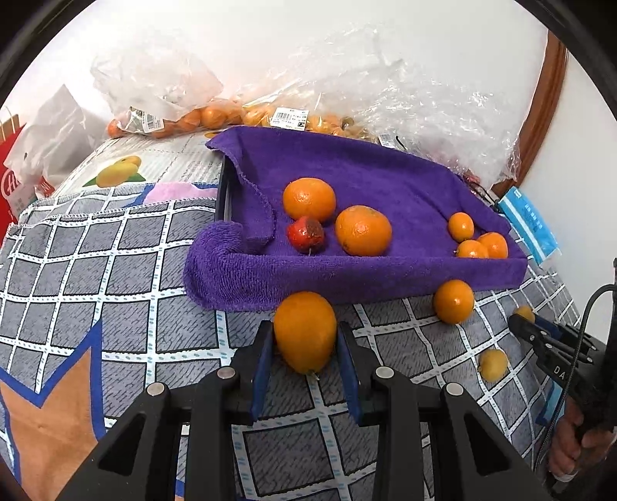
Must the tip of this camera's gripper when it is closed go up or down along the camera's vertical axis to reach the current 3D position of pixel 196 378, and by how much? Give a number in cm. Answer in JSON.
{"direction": "down", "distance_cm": 1.9}

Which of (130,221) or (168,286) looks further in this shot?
(130,221)

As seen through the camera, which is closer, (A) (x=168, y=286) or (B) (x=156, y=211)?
(A) (x=168, y=286)

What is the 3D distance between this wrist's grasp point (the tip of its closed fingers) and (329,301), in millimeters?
22

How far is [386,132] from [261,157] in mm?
219

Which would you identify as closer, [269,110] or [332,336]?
[332,336]

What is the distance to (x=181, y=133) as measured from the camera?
0.276 m

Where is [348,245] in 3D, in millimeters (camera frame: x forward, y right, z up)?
(159, 30, 15)

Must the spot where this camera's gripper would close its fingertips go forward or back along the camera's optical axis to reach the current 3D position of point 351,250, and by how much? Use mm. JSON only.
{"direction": "forward", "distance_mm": 29}

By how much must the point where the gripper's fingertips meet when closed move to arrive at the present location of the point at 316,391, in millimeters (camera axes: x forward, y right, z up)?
(-24, 6, -27)

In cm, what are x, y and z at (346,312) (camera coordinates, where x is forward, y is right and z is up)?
(14.1, 2.6, -2.7)

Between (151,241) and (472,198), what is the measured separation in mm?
380

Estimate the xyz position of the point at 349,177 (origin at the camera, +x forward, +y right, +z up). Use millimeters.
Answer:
(255, 52, 104)

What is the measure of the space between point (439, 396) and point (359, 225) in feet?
0.378

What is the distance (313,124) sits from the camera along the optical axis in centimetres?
30.7

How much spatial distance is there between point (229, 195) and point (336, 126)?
0.249 metres

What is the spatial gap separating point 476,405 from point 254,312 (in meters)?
0.117

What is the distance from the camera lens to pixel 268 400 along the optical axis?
0.099 m

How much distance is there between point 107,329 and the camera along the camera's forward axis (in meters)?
0.099

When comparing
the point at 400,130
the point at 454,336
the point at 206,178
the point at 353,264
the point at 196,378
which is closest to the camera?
the point at 196,378

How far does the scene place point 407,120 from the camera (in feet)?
0.981

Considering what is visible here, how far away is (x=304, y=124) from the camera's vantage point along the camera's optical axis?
30.8 cm

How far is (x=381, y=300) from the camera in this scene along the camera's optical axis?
14.8cm

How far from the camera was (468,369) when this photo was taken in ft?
0.423

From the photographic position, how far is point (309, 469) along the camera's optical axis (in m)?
0.078

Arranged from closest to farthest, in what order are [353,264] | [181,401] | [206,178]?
[181,401]
[353,264]
[206,178]

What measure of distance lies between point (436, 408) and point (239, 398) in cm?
6.6
